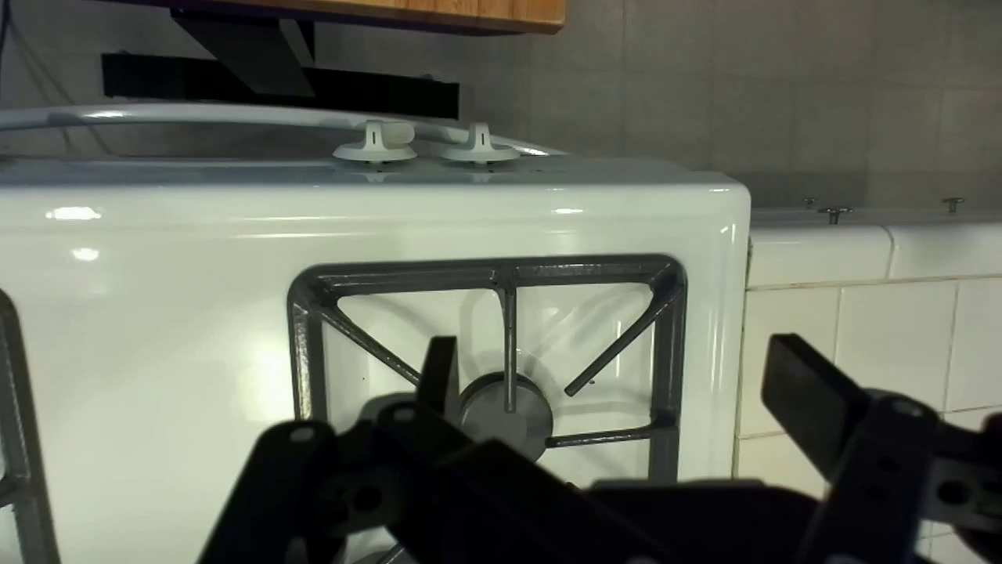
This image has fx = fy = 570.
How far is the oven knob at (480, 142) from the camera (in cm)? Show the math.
Physical size ~ 2.8 cm
Endpoints: (480, 123), (480, 163)
Apparent size = 163 - 123 = 40 px
Distance from the camera = focal length * physical size / apparent size = 570 * 2.8 / 40 = 39.9 cm
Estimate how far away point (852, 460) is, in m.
0.093
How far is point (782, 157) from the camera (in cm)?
132.9
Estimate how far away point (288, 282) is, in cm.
33.2
